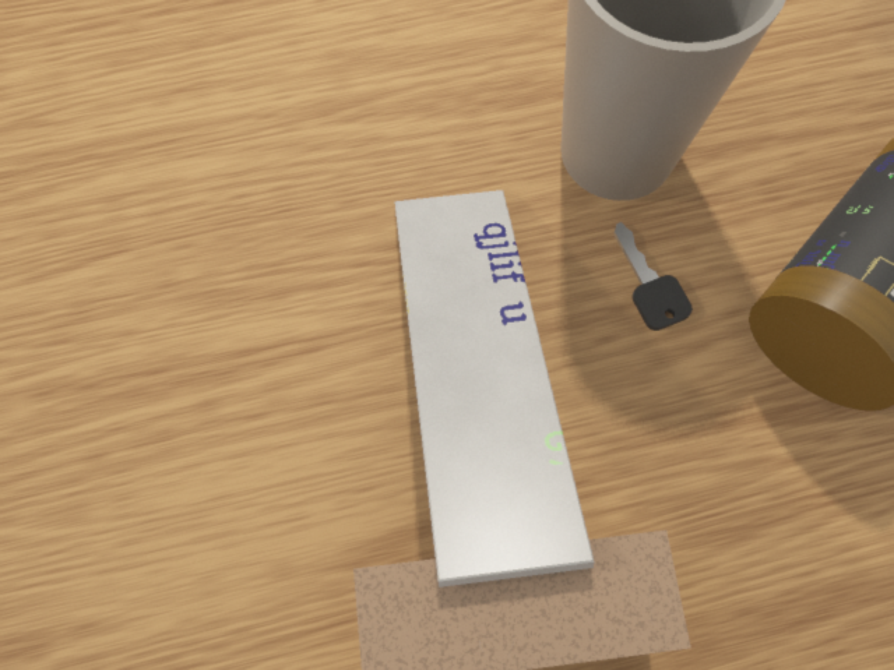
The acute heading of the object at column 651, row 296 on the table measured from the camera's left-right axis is 67 degrees.
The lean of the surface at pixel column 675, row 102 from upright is 6 degrees.
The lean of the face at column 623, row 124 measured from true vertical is 5 degrees.
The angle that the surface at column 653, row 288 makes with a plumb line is 88 degrees.
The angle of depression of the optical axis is 69 degrees.
